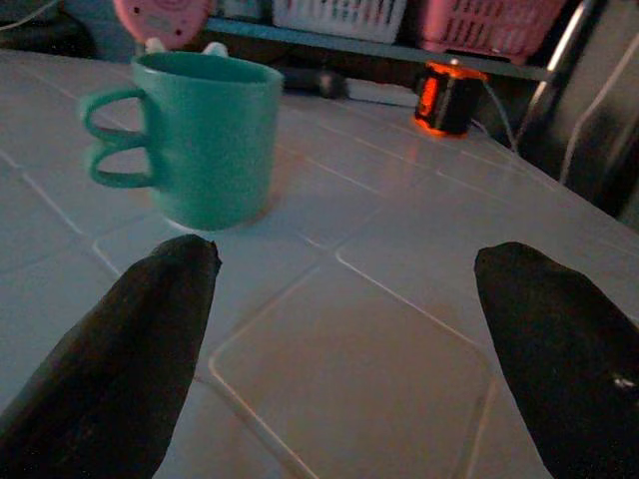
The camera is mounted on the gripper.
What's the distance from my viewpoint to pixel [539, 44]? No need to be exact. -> 71 cm
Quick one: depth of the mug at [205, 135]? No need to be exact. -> 21 cm
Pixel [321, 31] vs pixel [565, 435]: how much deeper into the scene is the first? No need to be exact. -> 58 cm
